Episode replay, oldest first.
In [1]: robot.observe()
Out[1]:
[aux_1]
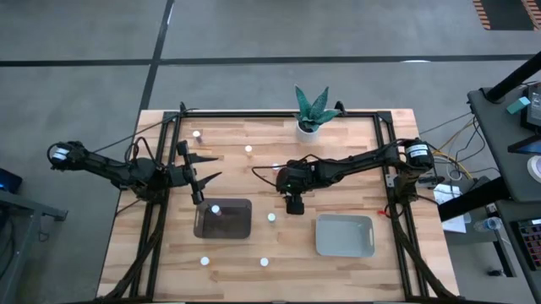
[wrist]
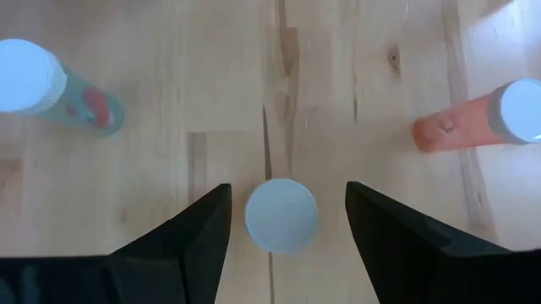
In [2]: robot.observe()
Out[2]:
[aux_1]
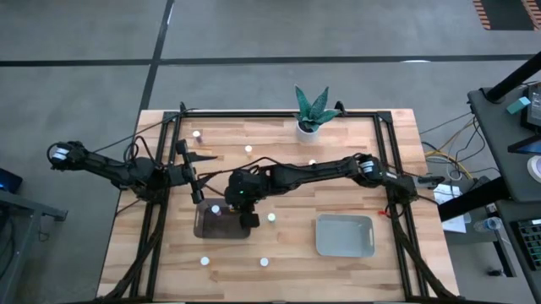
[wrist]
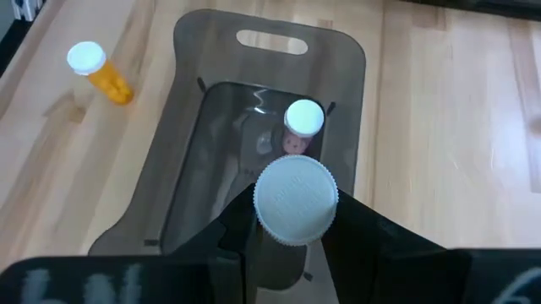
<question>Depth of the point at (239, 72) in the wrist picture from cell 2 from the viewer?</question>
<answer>26.3 centimeters</answer>
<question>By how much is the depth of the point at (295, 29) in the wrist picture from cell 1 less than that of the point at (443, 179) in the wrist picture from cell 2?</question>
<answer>7.8 centimeters</answer>
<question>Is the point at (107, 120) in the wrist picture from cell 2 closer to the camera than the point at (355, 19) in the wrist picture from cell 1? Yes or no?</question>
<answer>no</answer>
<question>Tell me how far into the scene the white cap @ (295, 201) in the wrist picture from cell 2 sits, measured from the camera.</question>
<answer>8.6 centimeters</answer>
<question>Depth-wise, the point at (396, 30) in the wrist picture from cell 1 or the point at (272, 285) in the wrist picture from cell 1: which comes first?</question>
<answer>the point at (272, 285) in the wrist picture from cell 1</answer>
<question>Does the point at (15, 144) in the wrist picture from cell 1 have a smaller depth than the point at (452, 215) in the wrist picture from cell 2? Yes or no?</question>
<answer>yes</answer>
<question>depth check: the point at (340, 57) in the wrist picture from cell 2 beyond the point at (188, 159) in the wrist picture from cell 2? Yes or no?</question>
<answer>no</answer>
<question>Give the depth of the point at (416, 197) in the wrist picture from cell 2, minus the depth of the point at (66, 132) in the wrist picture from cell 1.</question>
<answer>9.2 centimeters</answer>
